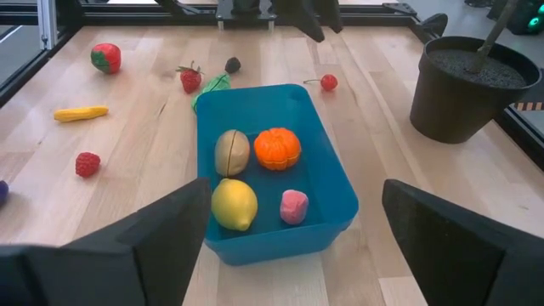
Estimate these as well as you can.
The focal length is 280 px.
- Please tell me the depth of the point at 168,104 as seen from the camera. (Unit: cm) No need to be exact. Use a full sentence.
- Relative to the camera, the point at 168,104 sits at a depth of 41 centimetres.
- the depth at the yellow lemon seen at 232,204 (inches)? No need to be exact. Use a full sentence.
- Relative to the camera, the yellow lemon seen at 232,204 sits at a depth of 10 inches.
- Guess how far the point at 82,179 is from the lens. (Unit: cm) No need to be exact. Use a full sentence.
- The point at 82,179 appears at a camera distance of 31 centimetres.
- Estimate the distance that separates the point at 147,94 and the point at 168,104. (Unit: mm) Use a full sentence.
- The point at 147,94 and the point at 168,104 sit about 46 millimetres from each other.
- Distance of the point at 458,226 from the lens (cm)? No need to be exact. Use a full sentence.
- The estimated depth of the point at 458,226 from the camera is 7 centimetres.
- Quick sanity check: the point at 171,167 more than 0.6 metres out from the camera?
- nope
